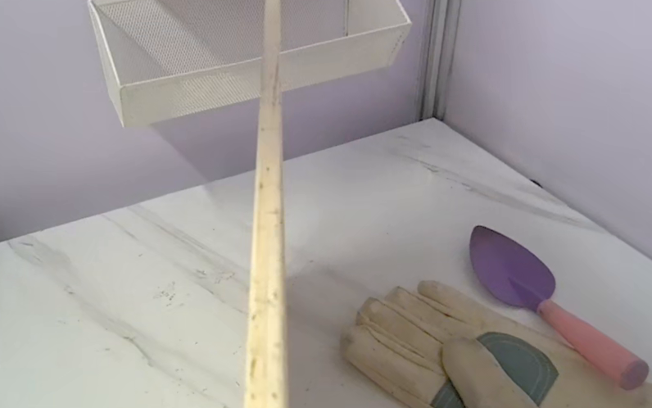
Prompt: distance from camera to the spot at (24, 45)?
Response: Estimated at 59.8 cm.

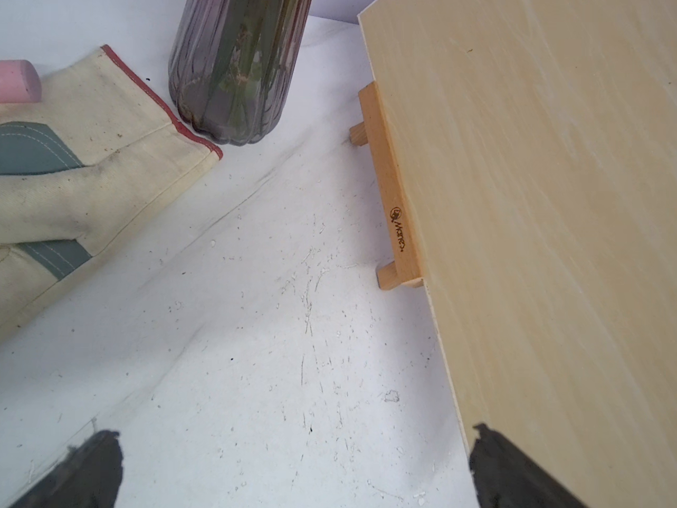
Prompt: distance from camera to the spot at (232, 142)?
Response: Estimated at 30.9 cm.

